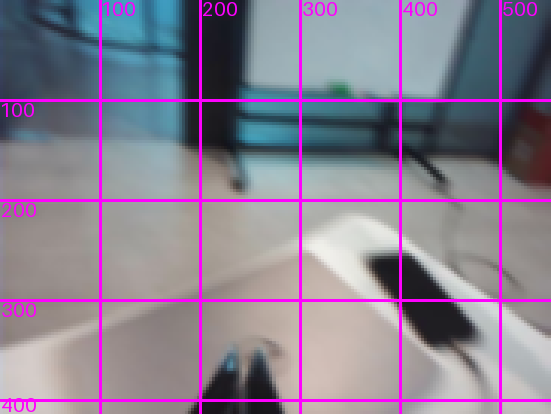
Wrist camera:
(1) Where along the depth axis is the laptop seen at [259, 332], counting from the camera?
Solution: 1.4 feet
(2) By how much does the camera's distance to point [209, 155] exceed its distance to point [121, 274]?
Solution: 3.1 feet
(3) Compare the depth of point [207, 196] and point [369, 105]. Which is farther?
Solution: point [369, 105]
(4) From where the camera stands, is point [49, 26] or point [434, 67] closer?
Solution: point [434, 67]
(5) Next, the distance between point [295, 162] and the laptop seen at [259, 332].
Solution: 6.9 feet
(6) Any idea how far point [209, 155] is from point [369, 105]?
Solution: 3.4 feet
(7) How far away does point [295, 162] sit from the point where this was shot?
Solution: 8.2 feet
